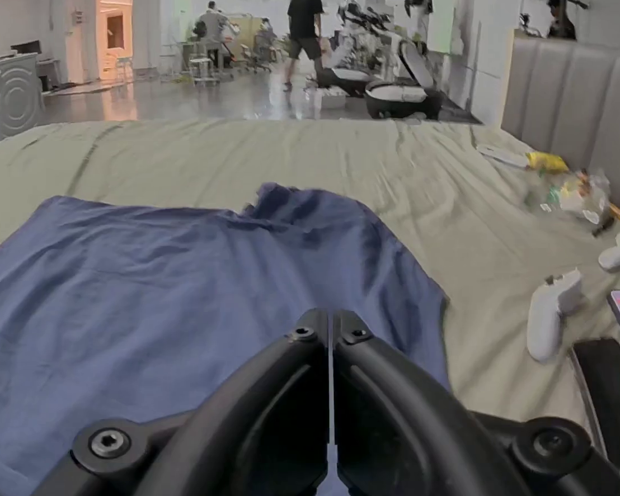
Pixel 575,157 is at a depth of 58.8 cm.
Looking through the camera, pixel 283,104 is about 348.8 cm away.
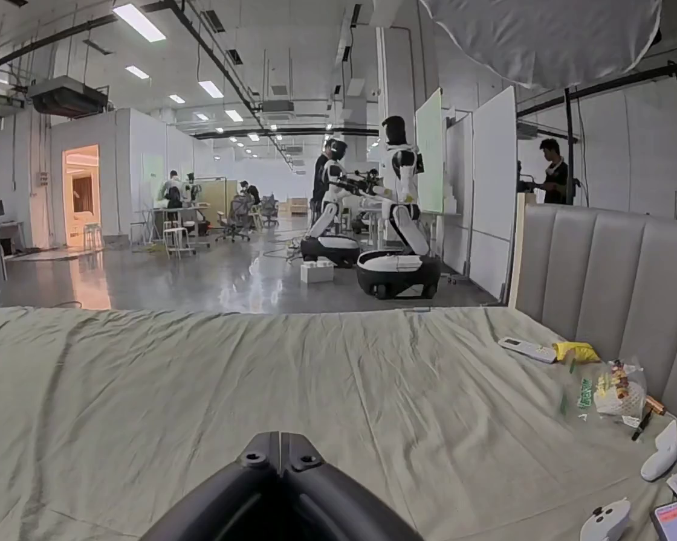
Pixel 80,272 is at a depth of 388.2 cm.
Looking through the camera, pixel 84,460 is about 33.0 cm away.
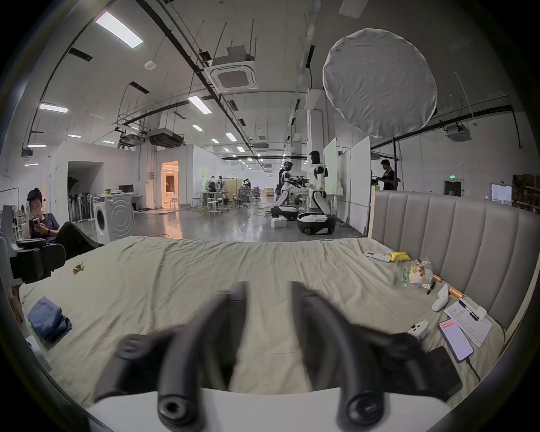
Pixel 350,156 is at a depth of 311.0 cm.
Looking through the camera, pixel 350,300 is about 42.5 cm away.
